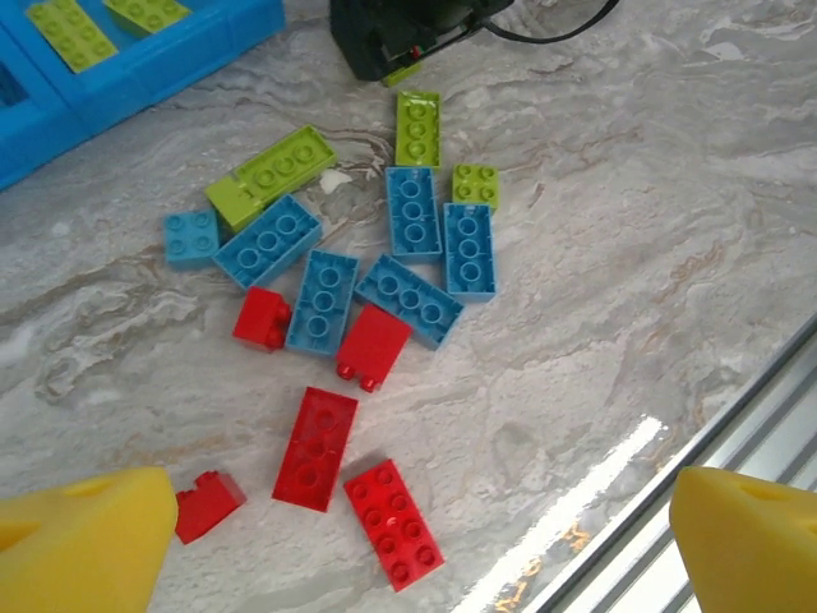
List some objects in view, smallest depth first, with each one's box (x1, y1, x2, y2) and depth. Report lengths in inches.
red toy brick: [176, 471, 246, 544]; 10.3 in
red toy brick: [345, 460, 444, 591]; 10.8 in
red toy brick: [272, 387, 357, 512]; 11.0 in
blue toy brick: [0, 27, 89, 189]; 11.3 in
red toy brick: [232, 286, 292, 351]; 11.4 in
red toy brick: [336, 304, 412, 393]; 11.5 in
blue toy brick: [286, 249, 359, 358]; 12.0 in
green toy brick: [206, 125, 337, 232]; 12.2 in
blue toy brick: [0, 0, 285, 146]; 12.2 in
blue toy brick: [163, 209, 218, 271]; 12.2 in
blue toy brick: [355, 254, 463, 349]; 12.5 in
blue toy brick: [214, 194, 322, 290]; 12.7 in
blue toy brick: [443, 203, 497, 301]; 12.8 in
green toy brick: [26, 0, 117, 73]; 13.3 in
blue toy brick: [386, 167, 443, 264]; 13.3 in
green toy brick: [452, 163, 499, 213]; 13.6 in
green toy brick: [396, 92, 442, 170]; 14.1 in

